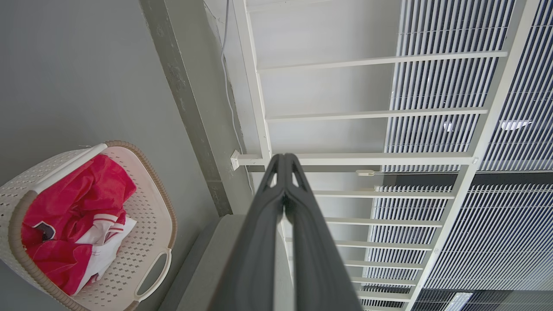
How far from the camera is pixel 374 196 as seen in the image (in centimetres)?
98.0

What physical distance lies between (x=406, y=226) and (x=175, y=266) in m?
1.035

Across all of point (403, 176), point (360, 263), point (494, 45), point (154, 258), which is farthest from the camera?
point (360, 263)

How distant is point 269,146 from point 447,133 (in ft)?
2.343

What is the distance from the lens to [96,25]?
448 mm

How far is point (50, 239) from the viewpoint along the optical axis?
1.050 ft

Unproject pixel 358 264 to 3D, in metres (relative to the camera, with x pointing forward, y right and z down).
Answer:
(1.220, 0.481, 0.685)

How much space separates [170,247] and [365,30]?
0.994 metres

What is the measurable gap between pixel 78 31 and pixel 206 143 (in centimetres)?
45.7

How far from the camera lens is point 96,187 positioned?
14.28 inches

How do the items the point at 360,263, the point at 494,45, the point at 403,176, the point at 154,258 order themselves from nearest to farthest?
the point at 154,258 → the point at 494,45 → the point at 403,176 → the point at 360,263

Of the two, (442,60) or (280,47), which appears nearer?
(442,60)

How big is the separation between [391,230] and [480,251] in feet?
1.837

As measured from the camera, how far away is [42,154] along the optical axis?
1.156 feet

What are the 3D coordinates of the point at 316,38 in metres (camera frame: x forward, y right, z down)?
(0.885, 0.169, -0.463)

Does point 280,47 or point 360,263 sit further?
point 360,263

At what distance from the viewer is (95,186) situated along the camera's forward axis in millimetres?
361

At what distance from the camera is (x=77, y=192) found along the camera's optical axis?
0.340m

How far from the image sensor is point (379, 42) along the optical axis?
0.857m

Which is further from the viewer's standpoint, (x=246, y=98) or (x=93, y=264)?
(x=246, y=98)

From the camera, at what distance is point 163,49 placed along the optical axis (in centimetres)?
62.0

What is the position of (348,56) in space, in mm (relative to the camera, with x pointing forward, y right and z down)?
(905, 311, -394)

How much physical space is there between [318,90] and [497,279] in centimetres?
165.9
